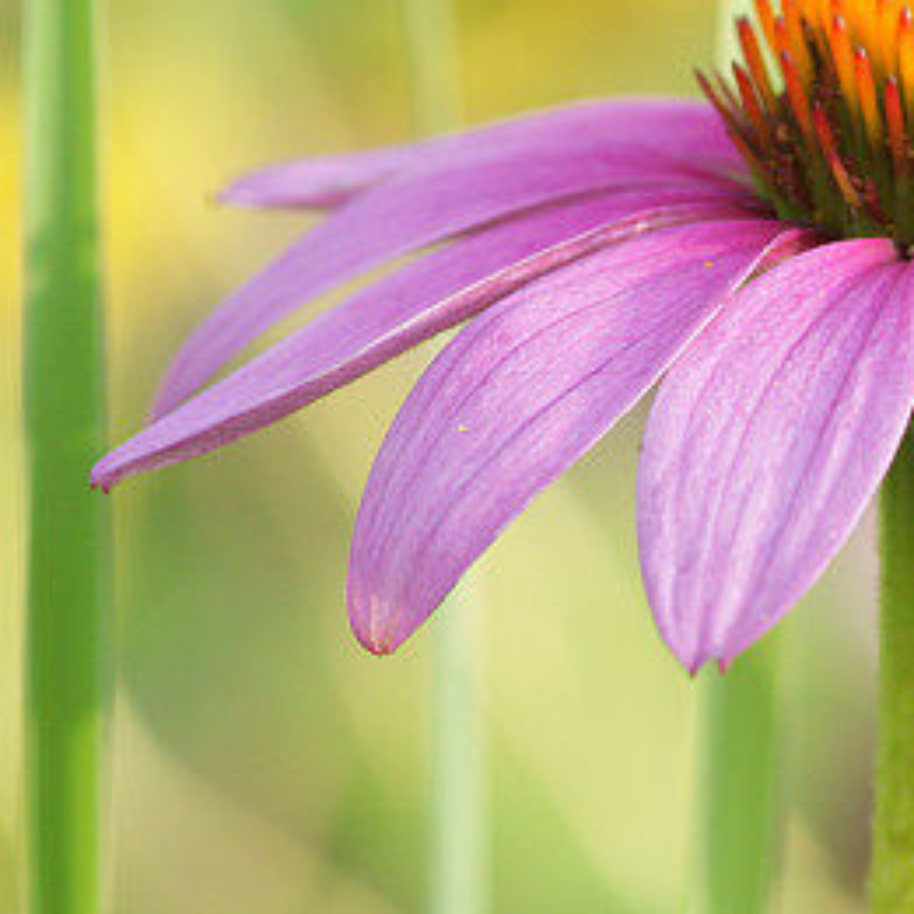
Under 400 mm from the camera, pixel 793,485?
yes
what depth is pixel 64,33 at
A rough figure will do.
about 257 mm
In this photo, does the drooping pink petal at 372,334 lie less than 100 mm from the point the shot was taken from?
no
Is distance camera to pixel 453,428 smaller than 100 mm?
no
How far off is pixel 761,344 from whoever took this picture? A rough figure will do.
about 233 mm
Please compute the straight-line distance between pixel 453,428 and the drooping pink petal at 372,334. A rough figure will do.
about 10 mm
